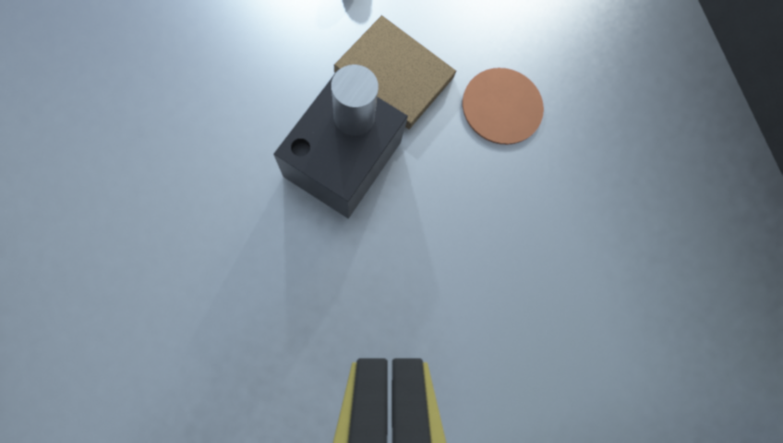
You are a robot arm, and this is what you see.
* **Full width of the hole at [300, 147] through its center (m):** 0.018
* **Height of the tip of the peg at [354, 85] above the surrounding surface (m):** 0.058
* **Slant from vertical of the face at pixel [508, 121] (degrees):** 90
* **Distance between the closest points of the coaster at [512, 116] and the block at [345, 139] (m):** 0.079
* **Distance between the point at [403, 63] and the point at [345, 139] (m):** 0.138
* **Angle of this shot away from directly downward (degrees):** 14
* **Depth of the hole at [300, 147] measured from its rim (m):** 0.012
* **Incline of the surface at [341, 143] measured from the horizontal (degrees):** 0
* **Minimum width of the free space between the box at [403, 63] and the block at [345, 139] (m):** 0.017
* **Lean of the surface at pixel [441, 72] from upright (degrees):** 90
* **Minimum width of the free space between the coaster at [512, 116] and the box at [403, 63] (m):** 0.018
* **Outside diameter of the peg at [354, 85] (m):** 0.039
